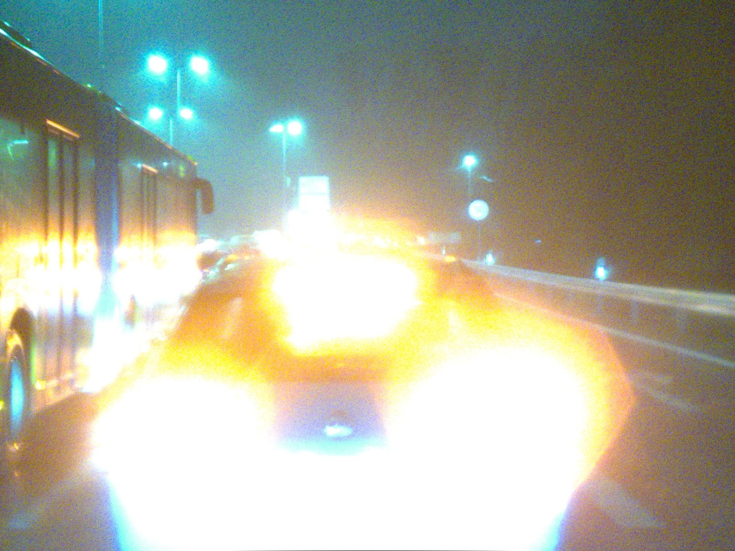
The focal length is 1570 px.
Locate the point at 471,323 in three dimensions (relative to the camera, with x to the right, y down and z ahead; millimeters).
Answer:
(372, 172, 5637)

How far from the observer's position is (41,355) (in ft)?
35.4

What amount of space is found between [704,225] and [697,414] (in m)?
32.6

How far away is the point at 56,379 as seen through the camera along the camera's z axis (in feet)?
36.5

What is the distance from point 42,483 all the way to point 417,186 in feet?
17.4

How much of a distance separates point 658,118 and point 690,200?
9.93m

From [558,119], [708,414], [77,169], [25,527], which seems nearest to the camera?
[25,527]

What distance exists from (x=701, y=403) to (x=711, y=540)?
7254 millimetres

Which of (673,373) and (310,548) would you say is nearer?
(310,548)

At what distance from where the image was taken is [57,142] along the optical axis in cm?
1121

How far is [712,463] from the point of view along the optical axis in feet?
36.8

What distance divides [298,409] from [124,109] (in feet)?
33.0

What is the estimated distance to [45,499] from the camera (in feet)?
30.6

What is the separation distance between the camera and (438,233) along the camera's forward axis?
5299 millimetres

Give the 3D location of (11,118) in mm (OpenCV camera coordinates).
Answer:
(-2191, -962, 9673)

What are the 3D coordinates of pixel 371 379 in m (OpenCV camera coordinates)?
(0.01, 0.36, 5.45)

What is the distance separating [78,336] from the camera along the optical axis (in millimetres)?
12012

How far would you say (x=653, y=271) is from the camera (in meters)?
48.3

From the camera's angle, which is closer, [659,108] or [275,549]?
[275,549]

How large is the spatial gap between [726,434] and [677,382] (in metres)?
4.96

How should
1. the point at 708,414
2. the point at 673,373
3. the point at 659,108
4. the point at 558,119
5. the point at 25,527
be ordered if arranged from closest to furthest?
the point at 25,527, the point at 708,414, the point at 673,373, the point at 659,108, the point at 558,119

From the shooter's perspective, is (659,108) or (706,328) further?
(659,108)

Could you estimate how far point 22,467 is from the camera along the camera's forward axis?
10.3m
